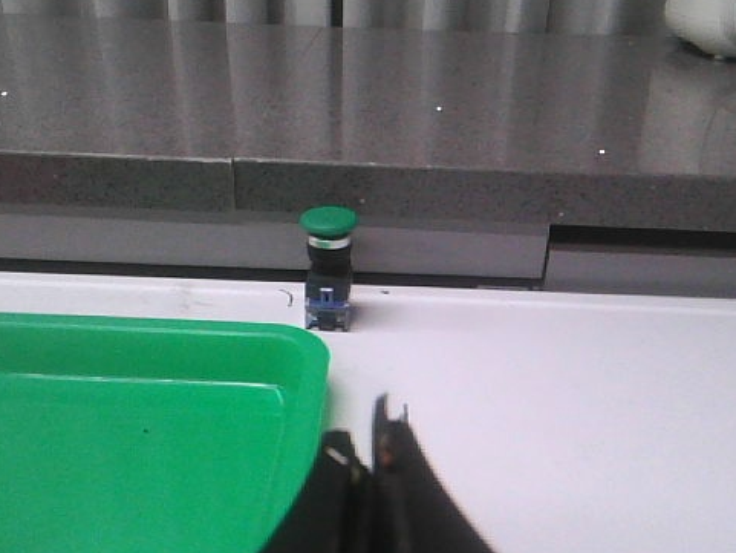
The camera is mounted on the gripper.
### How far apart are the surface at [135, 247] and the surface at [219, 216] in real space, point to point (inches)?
I get 2.8 in.

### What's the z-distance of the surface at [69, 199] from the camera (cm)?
Close to 54.1 cm.

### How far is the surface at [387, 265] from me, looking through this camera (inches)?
22.4 in or so.

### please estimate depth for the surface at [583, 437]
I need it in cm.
The camera is 41.0 cm from the surface at [583, 437].

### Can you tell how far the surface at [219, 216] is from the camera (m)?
That's 0.553 m.

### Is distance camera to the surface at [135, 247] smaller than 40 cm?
no

